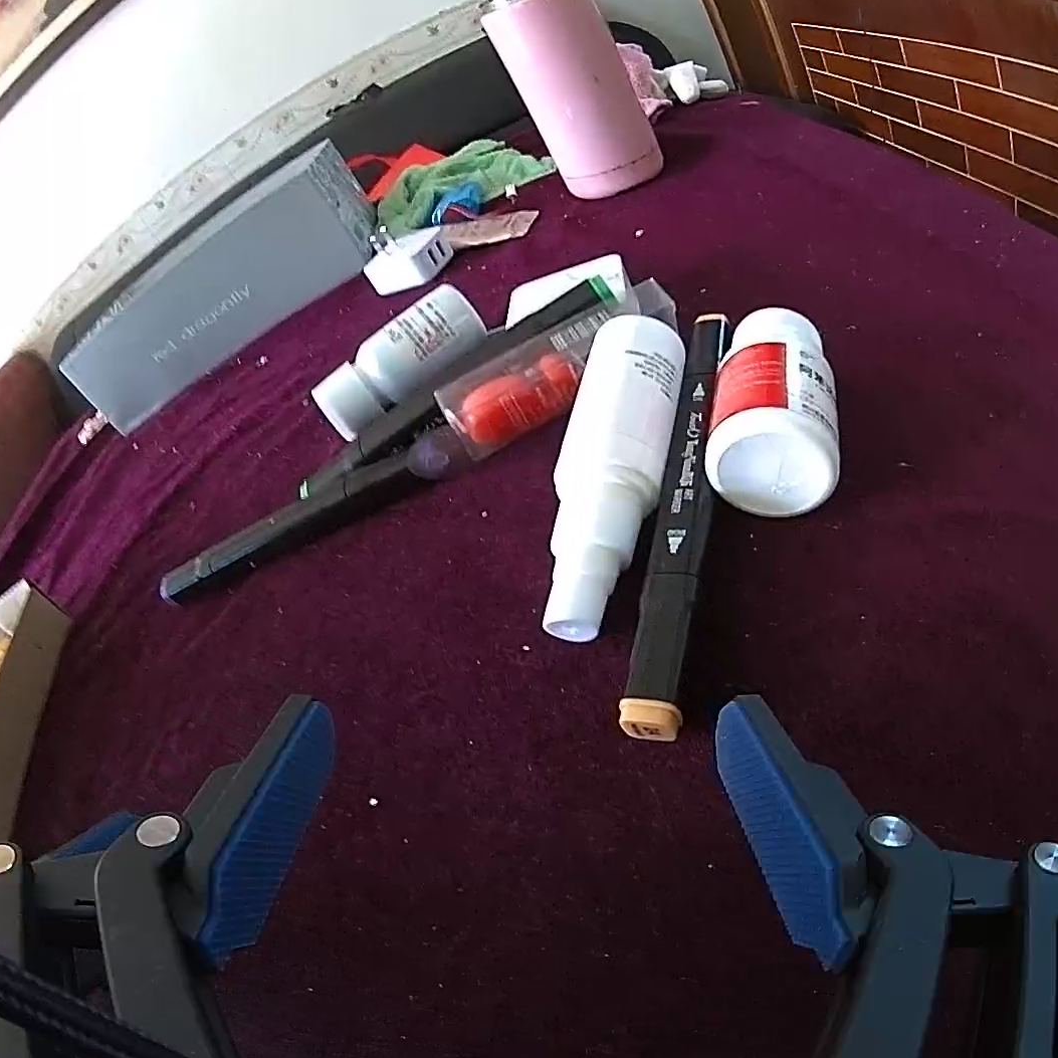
Before the grasp: does the white bottle seen at <616, 441> fit within a 0.06 meters grip aperture? Reply YES or NO. -> YES
Distance of the green cloth seen at <493, 165> from the lens? Answer in a sentence. -> In camera coordinates, the green cloth seen at <493, 165> has a depth of 0.438 meters.
Tell me: the white charger seen at <410, 260> or the cardboard box seen at <292, 237>, which is nearer the camera? Answer in a sentence. -> From the camera's viewpoint, the closer of the white charger seen at <410, 260> and the cardboard box seen at <292, 237> is the white charger.
Please determine how far apart the green cloth seen at <493, 165> and the maroon bedspread seen at <527, 1000> are. Answer in a sentence. -> Measured in 3D, the distance from the green cloth seen at <493, 165> to the maroon bedspread seen at <527, 1000> is 0.526 meters.
